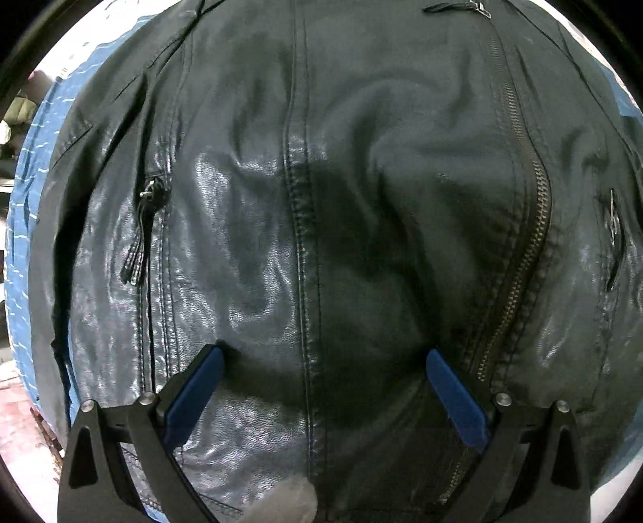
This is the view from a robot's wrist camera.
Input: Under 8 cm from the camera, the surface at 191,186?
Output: no
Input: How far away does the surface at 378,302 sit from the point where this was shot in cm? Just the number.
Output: 10.8
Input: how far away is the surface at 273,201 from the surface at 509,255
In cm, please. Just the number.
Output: 12.1
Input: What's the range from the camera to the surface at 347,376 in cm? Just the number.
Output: 10.8
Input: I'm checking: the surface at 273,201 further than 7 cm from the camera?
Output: yes
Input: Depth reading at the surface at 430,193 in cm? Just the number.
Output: 10.3
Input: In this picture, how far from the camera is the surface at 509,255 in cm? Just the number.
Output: 9.8
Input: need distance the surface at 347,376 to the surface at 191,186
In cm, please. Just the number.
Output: 13.1
